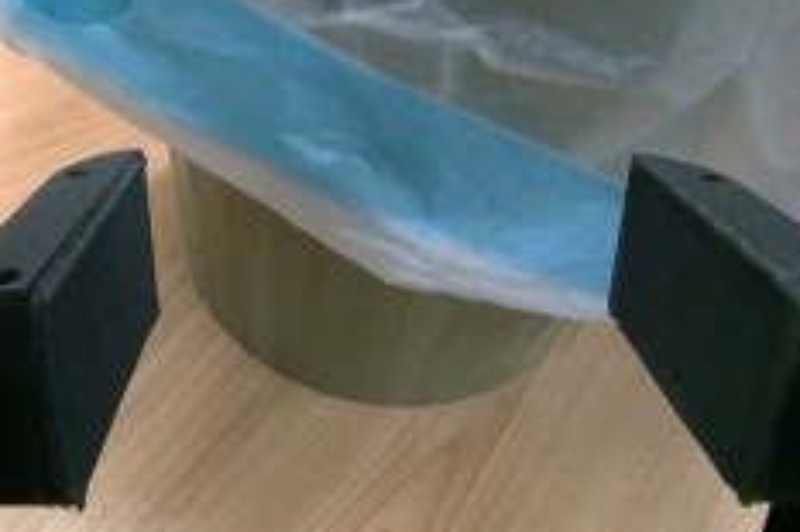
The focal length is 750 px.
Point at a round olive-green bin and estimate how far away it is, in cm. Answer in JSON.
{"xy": [372, 314], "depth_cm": 22.1}
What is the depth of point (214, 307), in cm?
27.8
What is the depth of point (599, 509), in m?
0.249
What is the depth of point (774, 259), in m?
0.079
